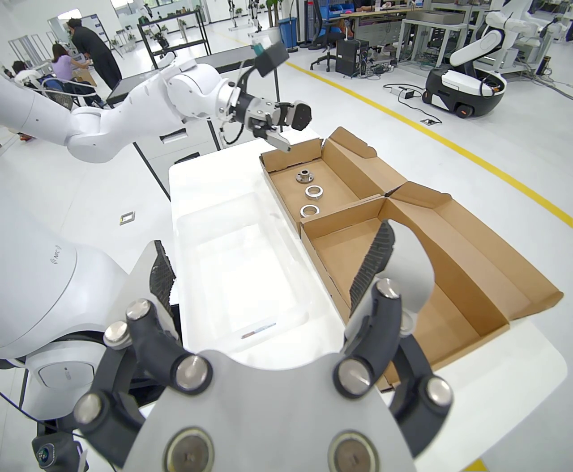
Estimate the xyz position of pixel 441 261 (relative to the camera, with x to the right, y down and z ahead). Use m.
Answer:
(0.311, 0.067, 0.391)

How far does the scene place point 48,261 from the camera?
340 millimetres

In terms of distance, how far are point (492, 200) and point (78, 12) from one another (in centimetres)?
717.2

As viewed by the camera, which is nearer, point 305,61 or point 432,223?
point 432,223

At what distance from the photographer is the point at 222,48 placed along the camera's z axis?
13.914 ft

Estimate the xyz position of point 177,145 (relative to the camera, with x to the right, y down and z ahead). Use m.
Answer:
(-0.495, -0.401, 1.066)

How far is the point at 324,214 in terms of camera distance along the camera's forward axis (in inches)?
18.92

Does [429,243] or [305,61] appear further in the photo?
[305,61]

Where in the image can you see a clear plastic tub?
(233, 267)

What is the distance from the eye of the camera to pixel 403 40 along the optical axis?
126.04 inches

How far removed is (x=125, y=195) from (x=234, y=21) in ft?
16.950

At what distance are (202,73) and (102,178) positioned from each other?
2391mm

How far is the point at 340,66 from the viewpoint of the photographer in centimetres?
316.4

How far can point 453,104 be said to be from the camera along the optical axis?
207.9 centimetres

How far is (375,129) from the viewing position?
2.111m

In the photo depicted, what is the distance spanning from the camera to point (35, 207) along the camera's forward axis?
203.8cm

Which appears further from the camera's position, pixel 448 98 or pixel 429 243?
pixel 448 98

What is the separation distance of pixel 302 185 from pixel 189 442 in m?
0.641

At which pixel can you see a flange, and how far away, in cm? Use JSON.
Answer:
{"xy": [304, 175], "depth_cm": 66.9}
